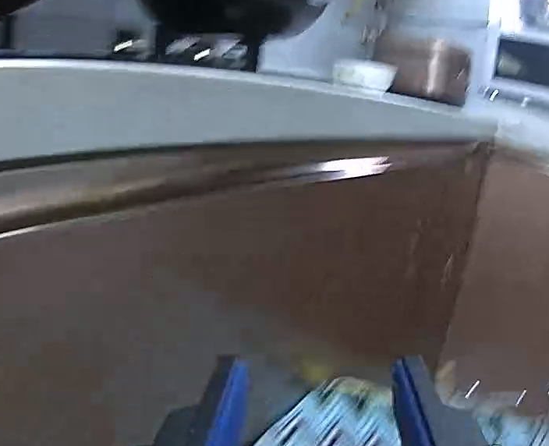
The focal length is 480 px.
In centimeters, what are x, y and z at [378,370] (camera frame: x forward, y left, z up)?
(74.1, -16.7, -24.1)

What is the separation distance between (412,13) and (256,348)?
5.021 ft

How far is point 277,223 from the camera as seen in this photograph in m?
0.389

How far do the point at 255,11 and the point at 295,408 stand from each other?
507 mm

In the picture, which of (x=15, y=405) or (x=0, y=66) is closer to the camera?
(x=0, y=66)

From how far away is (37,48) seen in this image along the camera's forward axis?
28.10 inches

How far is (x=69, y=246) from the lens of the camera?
23.5cm

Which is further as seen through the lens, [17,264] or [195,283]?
[195,283]

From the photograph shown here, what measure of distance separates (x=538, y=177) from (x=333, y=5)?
0.797 m

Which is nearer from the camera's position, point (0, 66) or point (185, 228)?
point (0, 66)

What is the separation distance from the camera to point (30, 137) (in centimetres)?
19.7

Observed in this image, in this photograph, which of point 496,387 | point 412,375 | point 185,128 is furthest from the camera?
point 496,387

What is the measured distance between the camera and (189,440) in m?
0.085

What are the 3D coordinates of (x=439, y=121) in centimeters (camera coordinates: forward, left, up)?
(63.2, -22.8, 14.4)

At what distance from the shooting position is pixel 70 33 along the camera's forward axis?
2.464ft

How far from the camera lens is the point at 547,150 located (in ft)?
3.045

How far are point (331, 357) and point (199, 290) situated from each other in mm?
284

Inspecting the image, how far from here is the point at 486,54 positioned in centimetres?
144.9

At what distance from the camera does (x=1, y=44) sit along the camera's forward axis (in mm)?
442

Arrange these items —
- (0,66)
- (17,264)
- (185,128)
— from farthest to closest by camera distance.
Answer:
(185,128) > (17,264) > (0,66)

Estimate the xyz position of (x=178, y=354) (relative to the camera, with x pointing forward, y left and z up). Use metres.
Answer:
(0.330, 0.069, -0.093)

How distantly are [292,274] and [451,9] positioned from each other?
1463 mm

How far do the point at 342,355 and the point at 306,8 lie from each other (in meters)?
0.476
